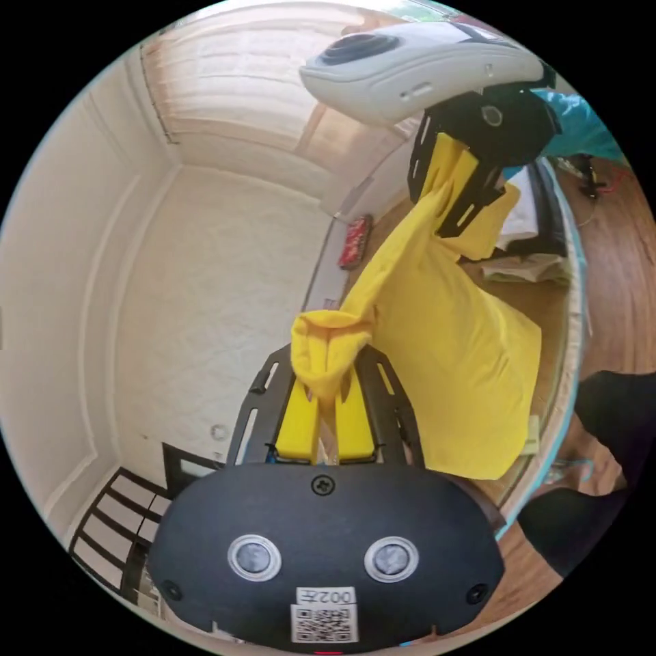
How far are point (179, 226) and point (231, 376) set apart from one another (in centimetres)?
182.6

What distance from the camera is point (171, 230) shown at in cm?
156.6

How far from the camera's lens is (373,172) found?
1286 mm

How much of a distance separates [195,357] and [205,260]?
3.367 ft

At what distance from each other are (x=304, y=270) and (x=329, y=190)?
0.929m

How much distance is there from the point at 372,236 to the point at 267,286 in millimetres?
1199

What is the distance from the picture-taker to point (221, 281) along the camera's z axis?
1.799 meters

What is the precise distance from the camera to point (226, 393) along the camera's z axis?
1816mm

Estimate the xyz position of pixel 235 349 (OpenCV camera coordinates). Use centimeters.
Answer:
(-100.3, 17.0, 185.5)

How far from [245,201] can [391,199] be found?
1628 mm

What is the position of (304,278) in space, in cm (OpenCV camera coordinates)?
(-30.8, -60.5, 208.1)

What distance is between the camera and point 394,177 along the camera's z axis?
4.088 feet

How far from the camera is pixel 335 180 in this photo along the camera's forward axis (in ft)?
5.102

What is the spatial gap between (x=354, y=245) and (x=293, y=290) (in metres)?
0.807

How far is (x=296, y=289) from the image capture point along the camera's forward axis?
2061 mm

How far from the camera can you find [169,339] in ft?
5.278

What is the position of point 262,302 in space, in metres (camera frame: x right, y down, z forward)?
(-0.732, -0.323, 1.946)

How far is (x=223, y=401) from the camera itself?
5.907ft
